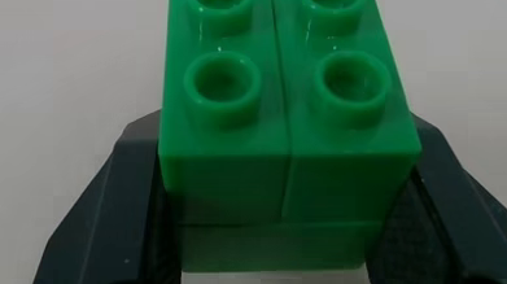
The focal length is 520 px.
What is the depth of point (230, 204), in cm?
7.3
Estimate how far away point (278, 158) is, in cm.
6.6
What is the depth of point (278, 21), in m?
0.079
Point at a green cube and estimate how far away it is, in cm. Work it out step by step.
Position in the image: (285, 116)
Endpoints: (159, 123), (411, 120)
Size in pixels = √((411 - 159)² + (123 - 120)²) = 252 px
True size ≈ 3.3 cm
Distance from the camera = focal length × true size / size in pixels = 520 × 3.3 / 252 = 6.8 cm
